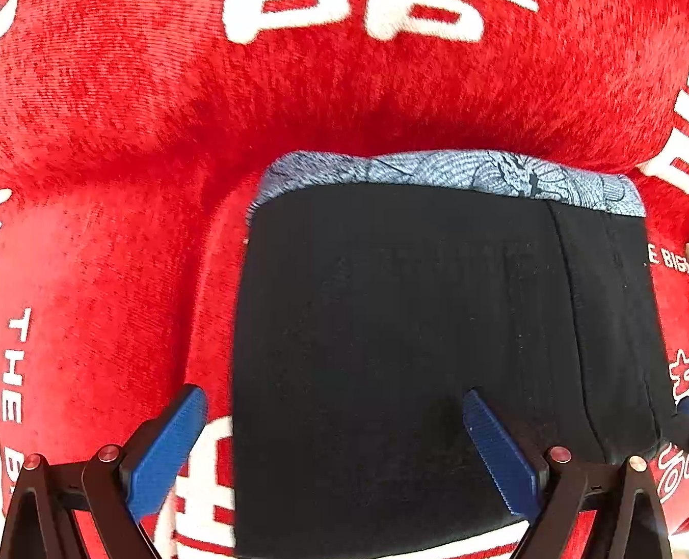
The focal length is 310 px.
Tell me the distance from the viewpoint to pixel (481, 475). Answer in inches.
4.4
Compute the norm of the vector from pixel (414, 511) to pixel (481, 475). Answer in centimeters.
3.5
